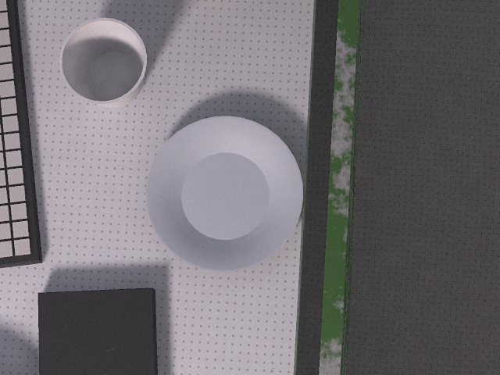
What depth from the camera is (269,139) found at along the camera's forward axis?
71.07 inches

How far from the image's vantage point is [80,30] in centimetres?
177.5

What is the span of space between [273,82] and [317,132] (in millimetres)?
695

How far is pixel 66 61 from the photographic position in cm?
177.8

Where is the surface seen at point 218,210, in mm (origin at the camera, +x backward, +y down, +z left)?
(-1811, 24, 33)

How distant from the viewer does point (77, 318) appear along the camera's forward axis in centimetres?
178.3

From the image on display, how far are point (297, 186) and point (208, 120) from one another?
0.382ft

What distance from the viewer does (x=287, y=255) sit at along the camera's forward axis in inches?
71.00

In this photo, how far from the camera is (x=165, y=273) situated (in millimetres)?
1808

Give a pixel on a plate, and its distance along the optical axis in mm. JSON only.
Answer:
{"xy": [224, 194], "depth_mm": 1814}

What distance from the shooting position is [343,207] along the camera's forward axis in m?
1.661

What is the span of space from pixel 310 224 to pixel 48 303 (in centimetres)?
77.8

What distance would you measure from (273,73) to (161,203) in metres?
0.185

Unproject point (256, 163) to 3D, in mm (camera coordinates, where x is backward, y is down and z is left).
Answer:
(-1816, -25, -7)

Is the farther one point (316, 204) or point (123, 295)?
point (316, 204)

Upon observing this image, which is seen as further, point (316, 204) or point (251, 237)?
point (316, 204)

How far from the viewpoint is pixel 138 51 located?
1795 millimetres
